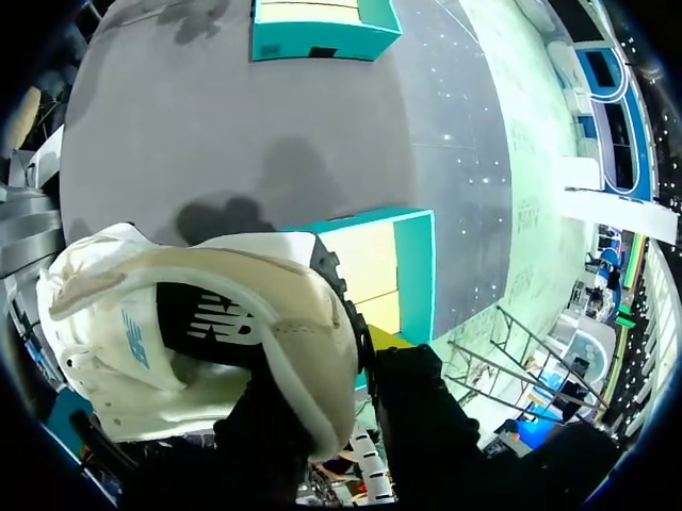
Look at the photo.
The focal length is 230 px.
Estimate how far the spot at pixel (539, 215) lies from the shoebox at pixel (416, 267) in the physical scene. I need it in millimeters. 3187
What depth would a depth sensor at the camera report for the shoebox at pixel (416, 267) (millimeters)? 486
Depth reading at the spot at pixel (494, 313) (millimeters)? 2168
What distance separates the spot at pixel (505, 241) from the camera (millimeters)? 773
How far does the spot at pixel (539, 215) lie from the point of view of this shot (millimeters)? 2300
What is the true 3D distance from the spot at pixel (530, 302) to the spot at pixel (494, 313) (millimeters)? 1308
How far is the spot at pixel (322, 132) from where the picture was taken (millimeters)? 439
